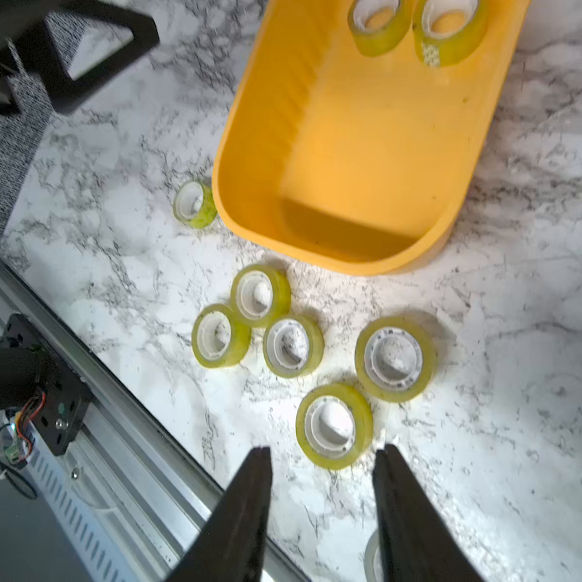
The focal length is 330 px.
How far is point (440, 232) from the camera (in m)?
0.153
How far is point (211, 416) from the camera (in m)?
0.274
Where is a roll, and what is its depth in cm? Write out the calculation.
Position in the image: (335, 415)
Opposite edges: (296, 427), (372, 427)
Size in the image = 372 - 296 = 76 px
Actual size ≈ 5.1 cm
Depth = focal length · actual size / size in the image = 330 · 5.1 / 76 = 22.1 cm
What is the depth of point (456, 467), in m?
0.191
